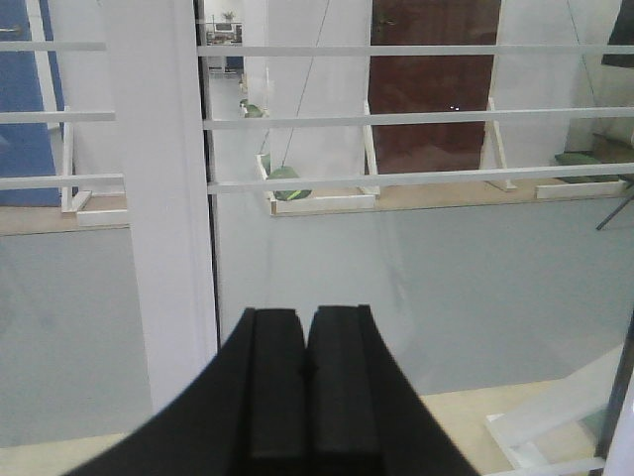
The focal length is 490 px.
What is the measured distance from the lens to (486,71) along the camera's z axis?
1.634 ft

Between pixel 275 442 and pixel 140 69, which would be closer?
pixel 275 442

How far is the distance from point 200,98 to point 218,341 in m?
0.295

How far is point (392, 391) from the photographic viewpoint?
83 millimetres

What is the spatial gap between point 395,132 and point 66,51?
0.342 metres

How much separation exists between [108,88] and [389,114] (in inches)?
11.11

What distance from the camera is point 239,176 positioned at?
1.613 feet

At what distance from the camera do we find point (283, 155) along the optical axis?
49.7 cm

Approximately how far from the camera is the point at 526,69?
50.7 cm

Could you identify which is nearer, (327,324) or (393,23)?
(327,324)

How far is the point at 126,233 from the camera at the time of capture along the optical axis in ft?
1.665

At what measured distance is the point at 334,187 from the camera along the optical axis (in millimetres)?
515

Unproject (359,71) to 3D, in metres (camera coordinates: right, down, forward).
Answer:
(0.049, -0.138, 0.475)

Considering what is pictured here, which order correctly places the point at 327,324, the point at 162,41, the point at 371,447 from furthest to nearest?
1. the point at 162,41
2. the point at 327,324
3. the point at 371,447

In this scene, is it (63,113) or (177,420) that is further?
(63,113)

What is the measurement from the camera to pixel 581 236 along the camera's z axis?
23.54 inches

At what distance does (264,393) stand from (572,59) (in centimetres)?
54.6

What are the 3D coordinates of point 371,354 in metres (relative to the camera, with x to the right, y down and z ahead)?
(0.012, 0.026, 0.093)

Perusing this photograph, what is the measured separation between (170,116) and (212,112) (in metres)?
0.038

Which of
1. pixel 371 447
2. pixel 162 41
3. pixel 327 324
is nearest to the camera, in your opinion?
pixel 371 447

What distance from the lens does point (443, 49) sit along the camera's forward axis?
47.8 centimetres

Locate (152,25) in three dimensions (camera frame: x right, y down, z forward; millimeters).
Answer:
(-127, -155, 404)
